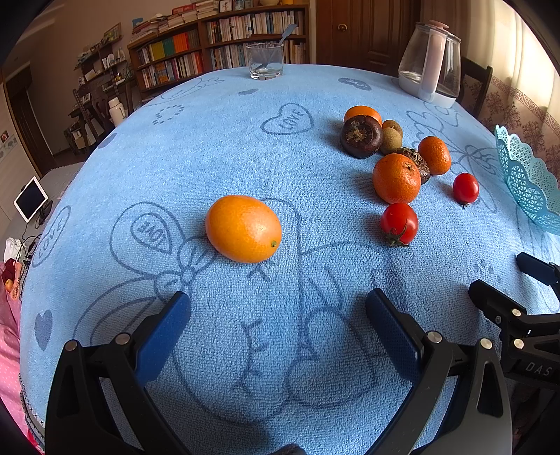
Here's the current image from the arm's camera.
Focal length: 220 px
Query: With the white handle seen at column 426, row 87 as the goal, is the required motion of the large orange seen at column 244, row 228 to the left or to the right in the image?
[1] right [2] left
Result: 1
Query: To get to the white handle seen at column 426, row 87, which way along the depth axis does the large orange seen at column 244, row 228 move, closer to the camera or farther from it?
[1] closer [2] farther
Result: 2
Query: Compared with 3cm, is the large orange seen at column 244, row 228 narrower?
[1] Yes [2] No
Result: 2
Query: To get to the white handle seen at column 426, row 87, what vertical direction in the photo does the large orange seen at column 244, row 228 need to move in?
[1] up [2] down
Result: 1
